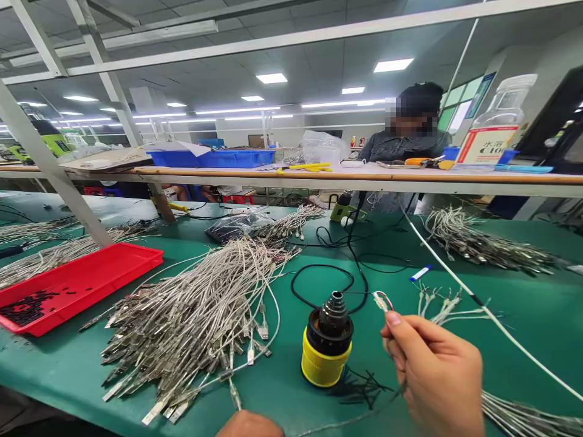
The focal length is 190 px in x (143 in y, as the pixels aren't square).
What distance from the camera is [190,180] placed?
1.636ft

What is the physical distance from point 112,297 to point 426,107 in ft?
5.03

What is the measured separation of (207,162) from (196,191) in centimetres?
198.8

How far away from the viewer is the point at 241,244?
2.284 ft

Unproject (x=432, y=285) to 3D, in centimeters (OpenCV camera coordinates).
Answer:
(44.4, 28.0, 63.7)

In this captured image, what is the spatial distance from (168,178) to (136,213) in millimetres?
950

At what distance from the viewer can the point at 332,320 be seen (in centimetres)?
26.6

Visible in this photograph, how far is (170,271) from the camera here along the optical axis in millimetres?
650

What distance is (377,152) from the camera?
112.5 centimetres

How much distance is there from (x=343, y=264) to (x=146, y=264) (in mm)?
698

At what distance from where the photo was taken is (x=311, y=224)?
1046 millimetres

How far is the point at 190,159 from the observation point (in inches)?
22.18

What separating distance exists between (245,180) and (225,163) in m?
0.14

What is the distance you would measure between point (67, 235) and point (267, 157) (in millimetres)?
1169

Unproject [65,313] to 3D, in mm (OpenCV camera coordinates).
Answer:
(-593, 331, 461)

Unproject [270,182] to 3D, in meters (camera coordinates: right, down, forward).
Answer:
(-0.052, -0.116, 0.456)

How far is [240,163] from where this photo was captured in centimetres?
54.5

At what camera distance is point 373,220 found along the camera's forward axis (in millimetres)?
1151
